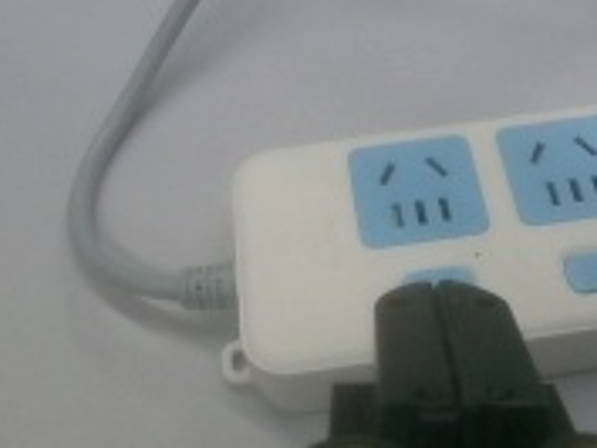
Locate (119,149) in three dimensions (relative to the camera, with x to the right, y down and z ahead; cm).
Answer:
(-6.0, -2.5, 26.1)

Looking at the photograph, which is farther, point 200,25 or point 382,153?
point 200,25

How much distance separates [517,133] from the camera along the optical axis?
8.12 inches

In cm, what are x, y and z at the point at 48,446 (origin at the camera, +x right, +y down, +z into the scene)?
(-6.8, 6.1, 20.3)

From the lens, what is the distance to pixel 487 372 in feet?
0.279

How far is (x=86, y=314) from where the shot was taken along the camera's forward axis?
225 mm

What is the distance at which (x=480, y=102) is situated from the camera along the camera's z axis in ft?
0.835

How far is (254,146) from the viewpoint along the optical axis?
0.255 m

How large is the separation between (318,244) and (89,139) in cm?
11.0

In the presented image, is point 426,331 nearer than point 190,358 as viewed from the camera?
Yes

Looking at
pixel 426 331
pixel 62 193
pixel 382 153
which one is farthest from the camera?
pixel 62 193

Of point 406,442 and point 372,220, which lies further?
point 372,220

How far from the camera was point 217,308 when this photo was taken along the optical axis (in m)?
0.205

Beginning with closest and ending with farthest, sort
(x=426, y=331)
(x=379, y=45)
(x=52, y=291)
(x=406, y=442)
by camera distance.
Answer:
(x=406, y=442), (x=426, y=331), (x=52, y=291), (x=379, y=45)

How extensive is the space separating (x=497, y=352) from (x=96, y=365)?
152 mm

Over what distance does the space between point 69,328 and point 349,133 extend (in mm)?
110

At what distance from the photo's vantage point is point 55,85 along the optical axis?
283 mm

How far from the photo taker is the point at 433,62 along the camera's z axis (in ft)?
0.877

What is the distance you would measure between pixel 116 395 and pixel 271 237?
0.064 meters

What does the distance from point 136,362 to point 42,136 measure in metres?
0.099

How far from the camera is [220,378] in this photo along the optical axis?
0.681 feet

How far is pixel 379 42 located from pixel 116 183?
108 millimetres

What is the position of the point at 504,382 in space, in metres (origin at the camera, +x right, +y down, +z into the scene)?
(0.024, 0.019, 0.083)
